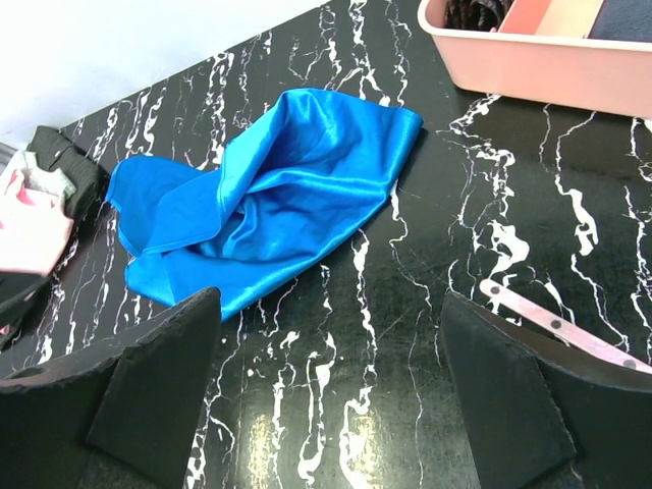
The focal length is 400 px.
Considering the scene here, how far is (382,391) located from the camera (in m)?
0.322

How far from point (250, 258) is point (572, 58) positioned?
0.314 m

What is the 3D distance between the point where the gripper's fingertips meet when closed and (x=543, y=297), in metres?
0.210

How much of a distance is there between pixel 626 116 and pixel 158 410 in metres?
0.362

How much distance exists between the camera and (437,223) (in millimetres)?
343

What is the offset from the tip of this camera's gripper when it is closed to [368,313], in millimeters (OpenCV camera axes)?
(35, 37, 199)

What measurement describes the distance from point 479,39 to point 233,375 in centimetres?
36.0

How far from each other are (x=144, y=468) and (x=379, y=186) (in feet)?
1.007

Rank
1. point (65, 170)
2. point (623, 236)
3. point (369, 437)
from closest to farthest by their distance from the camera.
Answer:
point (623, 236)
point (369, 437)
point (65, 170)

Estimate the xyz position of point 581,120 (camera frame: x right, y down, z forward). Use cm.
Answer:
(19.9, -10.2, 31.3)

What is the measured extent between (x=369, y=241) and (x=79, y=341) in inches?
16.53

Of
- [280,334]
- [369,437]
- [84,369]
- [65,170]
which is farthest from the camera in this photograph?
[65,170]

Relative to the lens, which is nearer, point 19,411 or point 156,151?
point 19,411

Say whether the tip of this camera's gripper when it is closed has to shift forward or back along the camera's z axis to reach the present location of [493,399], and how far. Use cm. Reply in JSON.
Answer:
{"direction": "back", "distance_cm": 5.0}

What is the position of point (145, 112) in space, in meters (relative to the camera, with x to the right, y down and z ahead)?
(-0.290, -0.214, 0.621)

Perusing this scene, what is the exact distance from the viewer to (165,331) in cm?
10.4

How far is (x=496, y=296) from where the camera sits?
0.301 m

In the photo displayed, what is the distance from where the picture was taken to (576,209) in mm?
296

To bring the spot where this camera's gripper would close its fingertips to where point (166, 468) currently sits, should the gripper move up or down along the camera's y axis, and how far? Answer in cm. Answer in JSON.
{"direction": "down", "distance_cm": 3.9}

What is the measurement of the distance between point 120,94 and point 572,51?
2.170 feet

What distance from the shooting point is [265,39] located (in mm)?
534

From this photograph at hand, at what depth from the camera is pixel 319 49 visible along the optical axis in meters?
0.479

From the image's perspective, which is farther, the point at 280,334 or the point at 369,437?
the point at 280,334

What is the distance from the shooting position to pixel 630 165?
0.945 feet

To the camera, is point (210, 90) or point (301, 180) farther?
point (210, 90)

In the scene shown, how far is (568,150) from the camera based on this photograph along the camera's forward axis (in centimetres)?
31.1

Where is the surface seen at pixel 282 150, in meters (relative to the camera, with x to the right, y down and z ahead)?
(-0.053, -0.110, 0.443)
